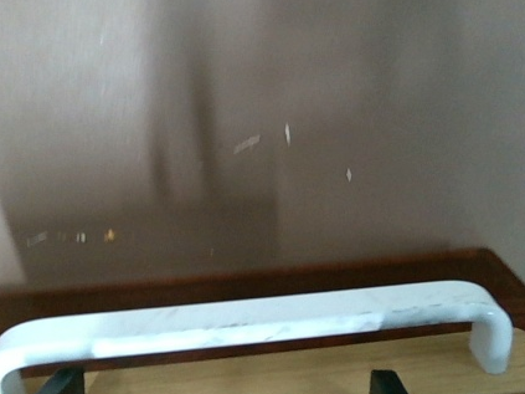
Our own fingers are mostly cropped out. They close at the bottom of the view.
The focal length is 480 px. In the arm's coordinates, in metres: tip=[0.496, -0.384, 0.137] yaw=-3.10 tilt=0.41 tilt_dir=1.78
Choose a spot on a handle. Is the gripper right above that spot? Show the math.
Handle: at (124, 333)
Going straight down, the gripper lands at: (221, 189)
Error right in the picture ≈ -0.029 m
Error up in the picture ≈ 0.029 m, after correcting for the viewing angle (in raw pixels, the point is below the landing spot)
Picture right, in the arm's axes = (cos(yaw), sin(yaw)) = (cos(-3.10), sin(-3.10)) = (-0.999, -0.042)
Picture up, in the arm's axes = (-sin(yaw), cos(yaw)) = (0.042, -0.999)
Move = error right × picture right + error up × picture up = -0.029 × (-0.999, -0.042) + 0.029 × (0.042, -0.999) = (0.030, -0.028) m
New position = tip + move = (0.496, -0.384) + (0.030, -0.028) = (0.526, -0.412) m
Distance to move = √(0.030² + (-0.028)²) = 0.041 m
Lined up (within 0.02 m)? 0.041 ≥ 0.02, so no
